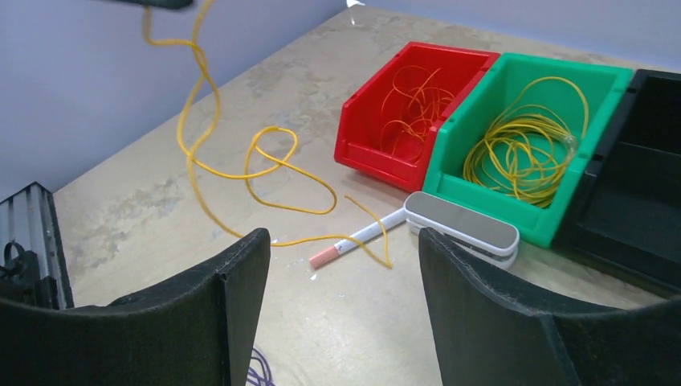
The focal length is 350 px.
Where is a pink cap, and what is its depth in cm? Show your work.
Position in the image: (327, 255)
Endpoints: (310, 264), (336, 250)
Size in the image = sqrt((336 - 310)**2 + (264 - 250)**2) = 30 px
Physical size ~ 3.0 cm
Distance = focal length * physical size / size in the image = 350 * 3.0 / 30 = 35.0 cm
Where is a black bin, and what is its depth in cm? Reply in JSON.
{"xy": [620, 225], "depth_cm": 30.2}
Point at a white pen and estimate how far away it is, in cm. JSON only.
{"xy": [396, 217], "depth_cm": 36.1}
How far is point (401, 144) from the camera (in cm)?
44.0
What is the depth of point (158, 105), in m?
0.674
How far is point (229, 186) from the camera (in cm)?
47.9
